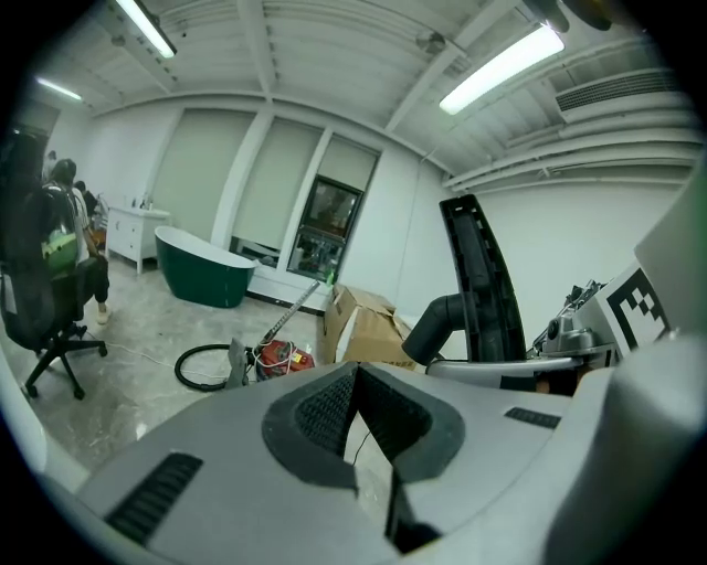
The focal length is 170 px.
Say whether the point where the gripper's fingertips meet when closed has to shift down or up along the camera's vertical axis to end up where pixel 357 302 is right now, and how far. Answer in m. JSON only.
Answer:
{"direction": "down", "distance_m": 0.106}

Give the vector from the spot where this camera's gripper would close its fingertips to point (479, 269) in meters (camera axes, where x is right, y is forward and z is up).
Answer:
(0.108, 0.025, 0.063)

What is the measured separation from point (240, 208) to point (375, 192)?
1.82 m

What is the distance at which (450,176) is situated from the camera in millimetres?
2164

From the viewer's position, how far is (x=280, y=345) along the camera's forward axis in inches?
30.64

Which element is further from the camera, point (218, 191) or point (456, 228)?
point (218, 191)

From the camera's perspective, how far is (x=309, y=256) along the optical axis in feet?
7.76

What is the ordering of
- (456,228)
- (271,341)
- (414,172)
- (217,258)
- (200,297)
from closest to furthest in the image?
(456,228)
(271,341)
(200,297)
(217,258)
(414,172)

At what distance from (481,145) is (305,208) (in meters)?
2.50

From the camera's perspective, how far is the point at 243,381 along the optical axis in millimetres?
595

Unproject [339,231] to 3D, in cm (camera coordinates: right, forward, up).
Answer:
(-24.4, 237.7, 72.5)

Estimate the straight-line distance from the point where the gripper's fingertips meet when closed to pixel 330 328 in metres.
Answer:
1.44

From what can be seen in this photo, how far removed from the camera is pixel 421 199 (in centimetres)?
222.7

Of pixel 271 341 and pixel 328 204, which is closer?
pixel 271 341

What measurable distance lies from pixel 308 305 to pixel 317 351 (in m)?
0.83

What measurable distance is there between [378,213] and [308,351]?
185.6 cm

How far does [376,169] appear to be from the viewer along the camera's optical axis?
6.700 ft

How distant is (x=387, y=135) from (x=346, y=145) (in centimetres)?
59.8

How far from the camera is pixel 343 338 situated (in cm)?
116.6

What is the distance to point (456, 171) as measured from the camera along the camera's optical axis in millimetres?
2074

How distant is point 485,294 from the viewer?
127mm

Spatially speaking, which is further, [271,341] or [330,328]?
[330,328]

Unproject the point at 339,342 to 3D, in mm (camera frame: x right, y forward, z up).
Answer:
(-121, 1168, -453)

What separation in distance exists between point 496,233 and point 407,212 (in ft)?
4.02

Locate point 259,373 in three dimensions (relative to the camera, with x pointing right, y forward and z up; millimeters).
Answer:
(-464, 670, -445)

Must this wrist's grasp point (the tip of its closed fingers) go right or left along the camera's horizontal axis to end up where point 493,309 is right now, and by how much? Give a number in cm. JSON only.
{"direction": "right", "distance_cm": 10.8}

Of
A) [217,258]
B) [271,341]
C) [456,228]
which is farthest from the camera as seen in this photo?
[217,258]
